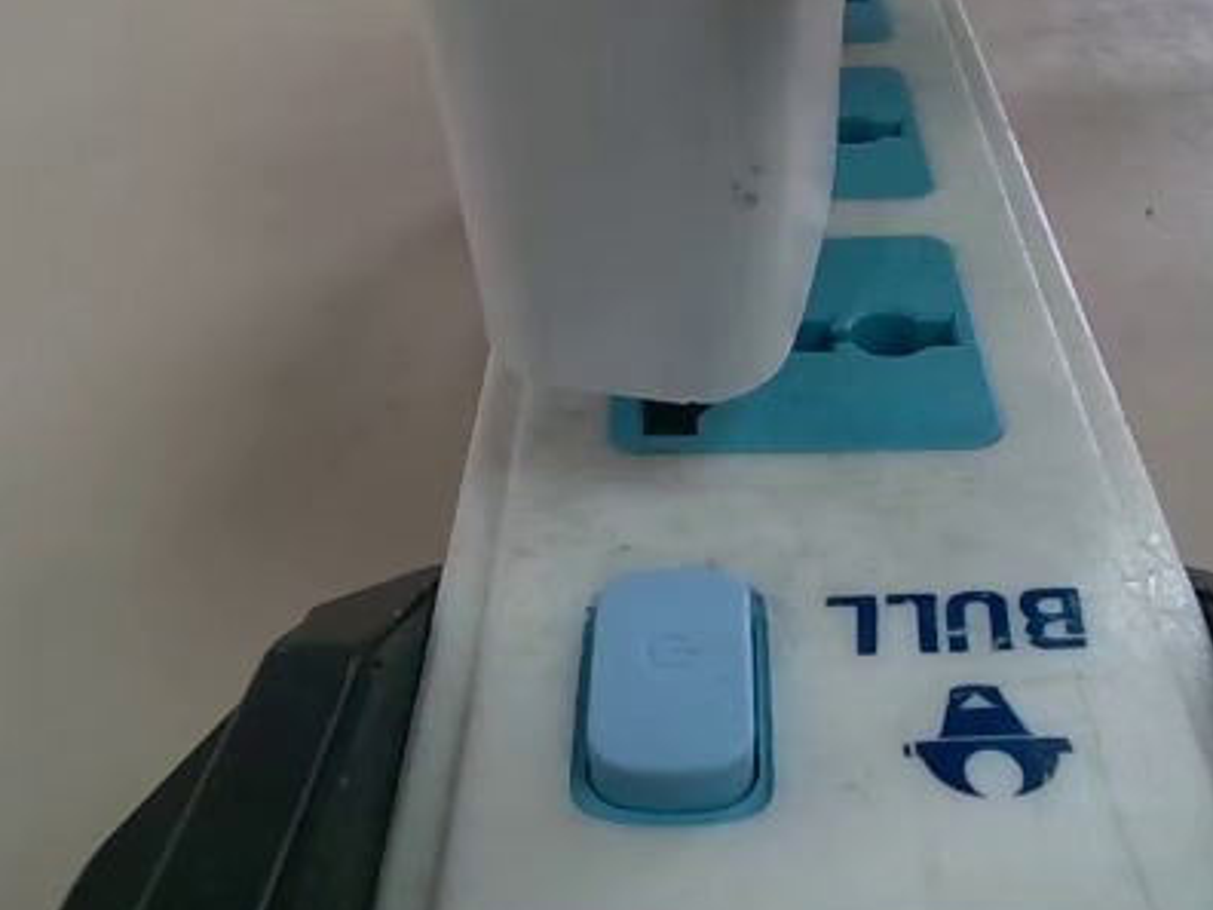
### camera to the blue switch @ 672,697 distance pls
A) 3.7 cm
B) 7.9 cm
B) 7.9 cm

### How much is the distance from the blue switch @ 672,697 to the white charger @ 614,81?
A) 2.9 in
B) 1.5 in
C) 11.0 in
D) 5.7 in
B) 1.5 in

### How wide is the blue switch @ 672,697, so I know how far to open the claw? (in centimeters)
1.2 cm

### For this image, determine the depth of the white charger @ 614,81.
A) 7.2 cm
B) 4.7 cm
A) 7.2 cm

